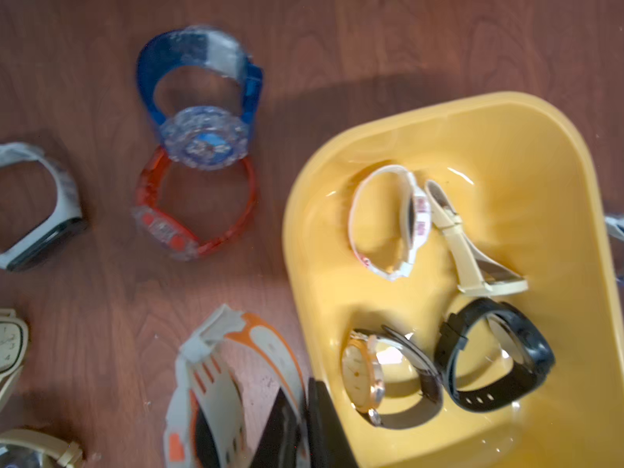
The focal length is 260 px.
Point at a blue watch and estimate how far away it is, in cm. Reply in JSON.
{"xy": [204, 137], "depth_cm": 13.0}
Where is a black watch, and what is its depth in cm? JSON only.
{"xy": [519, 337], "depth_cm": 16.3}
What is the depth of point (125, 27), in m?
0.167
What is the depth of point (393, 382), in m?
0.192
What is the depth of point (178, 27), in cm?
17.0
